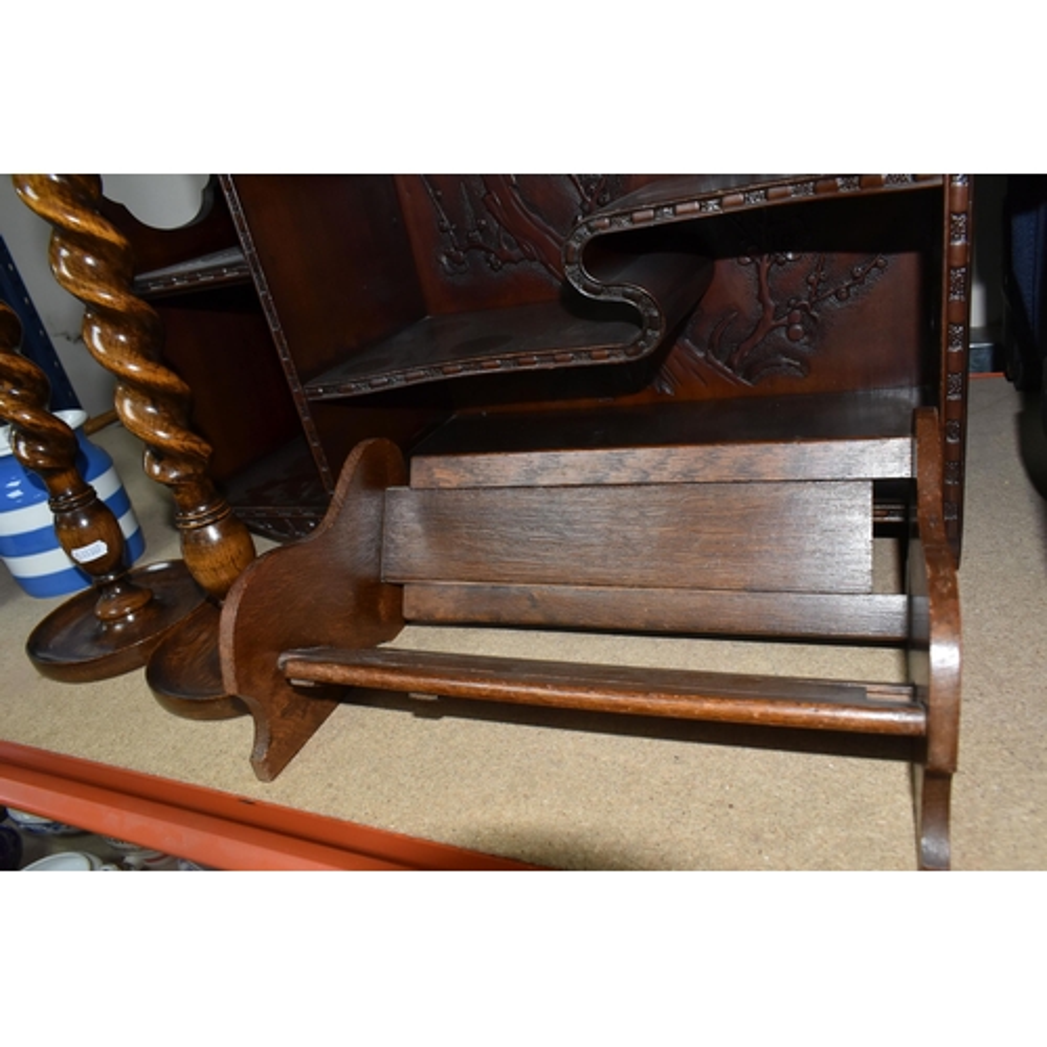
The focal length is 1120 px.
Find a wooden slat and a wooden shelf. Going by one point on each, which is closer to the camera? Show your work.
Wooden slat: pixel (614, 692), depth ≈ 53.4 cm
Wooden shelf: pixel (195, 275), depth ≈ 74.8 cm
Comparison: 53.4 < 74.8
Closer: wooden slat
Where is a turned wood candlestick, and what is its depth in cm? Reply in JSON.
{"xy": [147, 421], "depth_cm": 67.0}
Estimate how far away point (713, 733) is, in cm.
60.6
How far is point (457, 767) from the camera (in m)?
0.617
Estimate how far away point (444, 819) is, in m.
0.586
